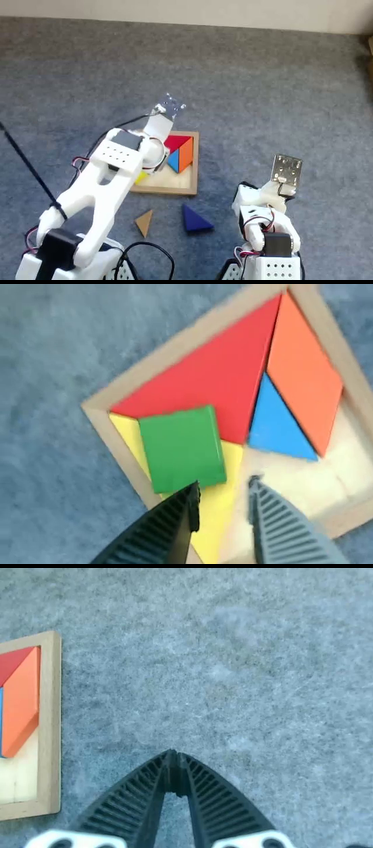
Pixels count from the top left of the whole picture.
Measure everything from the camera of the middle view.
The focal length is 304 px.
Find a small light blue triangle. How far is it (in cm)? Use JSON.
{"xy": [278, 429], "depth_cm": 13.9}
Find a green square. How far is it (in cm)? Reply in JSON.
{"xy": [183, 448], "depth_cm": 13.7}
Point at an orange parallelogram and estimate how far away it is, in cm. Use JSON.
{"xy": [303, 385], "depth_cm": 13.5}
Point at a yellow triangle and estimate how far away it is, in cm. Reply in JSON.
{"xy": [220, 521], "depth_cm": 14.9}
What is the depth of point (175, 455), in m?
0.14
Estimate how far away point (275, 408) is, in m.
0.14
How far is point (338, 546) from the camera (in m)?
0.15
